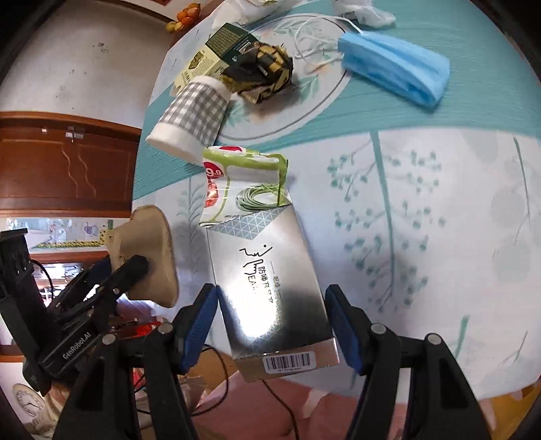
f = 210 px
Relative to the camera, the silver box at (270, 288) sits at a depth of 110 mm.
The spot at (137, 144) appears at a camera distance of 1711 mm.
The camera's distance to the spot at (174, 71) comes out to 296 mm.
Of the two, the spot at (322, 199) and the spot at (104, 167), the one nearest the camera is the spot at (322, 199).
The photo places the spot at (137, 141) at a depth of 1684 mm.
